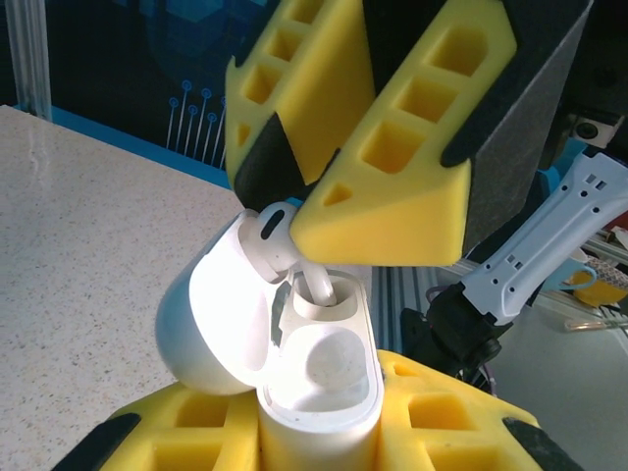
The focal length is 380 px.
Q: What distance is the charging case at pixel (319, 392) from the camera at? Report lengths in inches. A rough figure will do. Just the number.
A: 3
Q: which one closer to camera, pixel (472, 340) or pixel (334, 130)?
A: pixel (334, 130)
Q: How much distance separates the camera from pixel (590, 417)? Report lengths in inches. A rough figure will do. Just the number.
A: 23
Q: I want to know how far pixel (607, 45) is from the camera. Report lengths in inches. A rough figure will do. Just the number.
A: 4
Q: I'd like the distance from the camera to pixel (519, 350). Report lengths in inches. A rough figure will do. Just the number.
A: 25
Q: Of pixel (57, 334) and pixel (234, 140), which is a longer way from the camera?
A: pixel (57, 334)
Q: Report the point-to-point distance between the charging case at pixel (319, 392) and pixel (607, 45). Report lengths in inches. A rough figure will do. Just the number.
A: 4
